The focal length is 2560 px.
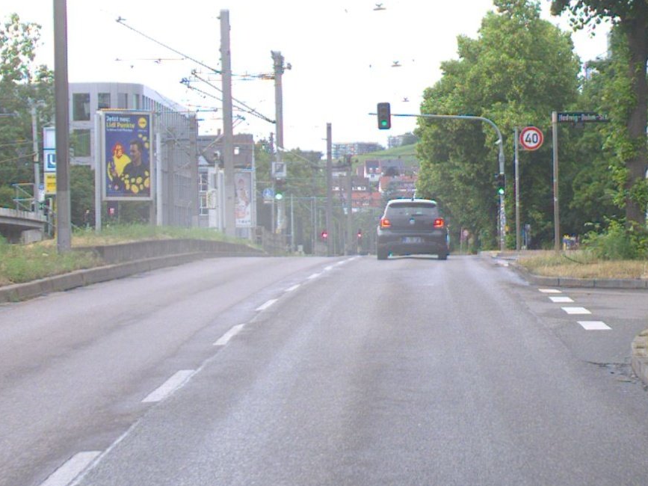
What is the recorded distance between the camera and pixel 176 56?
257 ft

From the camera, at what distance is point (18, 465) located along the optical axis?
1308 cm

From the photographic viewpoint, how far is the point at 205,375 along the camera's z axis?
18861 mm

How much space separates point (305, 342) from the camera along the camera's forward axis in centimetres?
2297

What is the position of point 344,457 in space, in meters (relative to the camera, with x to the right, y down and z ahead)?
(0.11, 1.12, 13.52)

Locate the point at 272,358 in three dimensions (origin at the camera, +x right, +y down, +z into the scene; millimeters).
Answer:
(-411, 916, 20561)

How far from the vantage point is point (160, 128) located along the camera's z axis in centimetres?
5387

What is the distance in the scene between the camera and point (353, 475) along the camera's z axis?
498 inches

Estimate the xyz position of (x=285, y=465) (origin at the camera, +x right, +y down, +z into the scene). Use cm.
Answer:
(-20, 114, 1319)

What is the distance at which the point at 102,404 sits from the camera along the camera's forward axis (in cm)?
1679

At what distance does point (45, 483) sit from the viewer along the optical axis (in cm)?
1216

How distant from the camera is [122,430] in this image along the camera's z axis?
48.8ft
